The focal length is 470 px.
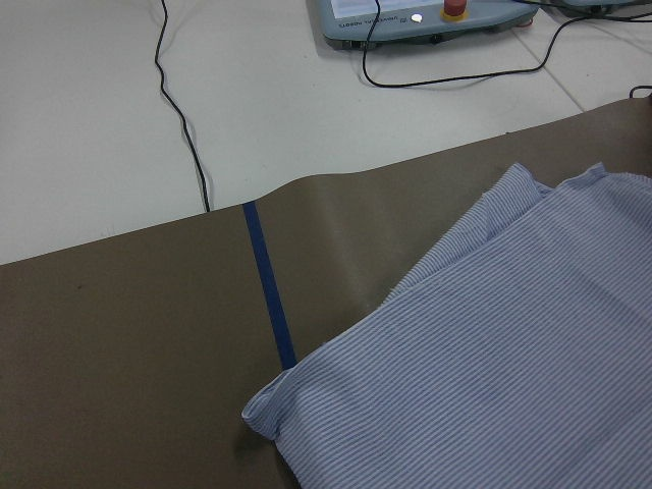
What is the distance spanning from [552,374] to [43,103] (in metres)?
0.680

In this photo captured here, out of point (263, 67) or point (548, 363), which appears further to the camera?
point (263, 67)

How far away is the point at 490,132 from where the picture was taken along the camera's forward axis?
555mm

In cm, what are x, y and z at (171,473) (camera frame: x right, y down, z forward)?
(-9.1, 13.2, 27.7)

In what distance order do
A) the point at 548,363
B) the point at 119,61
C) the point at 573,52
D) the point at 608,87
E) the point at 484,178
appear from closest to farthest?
the point at 548,363 → the point at 484,178 → the point at 608,87 → the point at 573,52 → the point at 119,61

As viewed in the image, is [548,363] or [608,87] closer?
[548,363]

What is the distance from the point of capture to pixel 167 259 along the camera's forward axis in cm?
35.8

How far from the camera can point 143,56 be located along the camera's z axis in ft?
2.232

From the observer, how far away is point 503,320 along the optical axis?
317 millimetres

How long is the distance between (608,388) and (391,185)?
20.5cm

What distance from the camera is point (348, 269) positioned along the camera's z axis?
346 millimetres

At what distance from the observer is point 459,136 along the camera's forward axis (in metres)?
0.556

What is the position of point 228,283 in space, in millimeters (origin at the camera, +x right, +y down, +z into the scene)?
(-71, 26, 344)

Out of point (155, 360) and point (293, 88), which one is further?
point (293, 88)

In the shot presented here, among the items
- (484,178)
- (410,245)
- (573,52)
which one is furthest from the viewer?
(573,52)

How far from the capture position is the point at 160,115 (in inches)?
23.94

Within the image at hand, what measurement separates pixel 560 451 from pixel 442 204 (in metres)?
0.188

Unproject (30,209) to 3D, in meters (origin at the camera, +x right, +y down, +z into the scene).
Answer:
(-0.335, -0.043, 0.534)

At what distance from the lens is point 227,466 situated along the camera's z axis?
0.913ft

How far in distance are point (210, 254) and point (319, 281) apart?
8.7 cm

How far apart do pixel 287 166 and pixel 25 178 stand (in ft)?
1.025

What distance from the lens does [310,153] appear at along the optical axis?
555mm

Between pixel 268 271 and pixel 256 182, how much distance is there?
0.212m
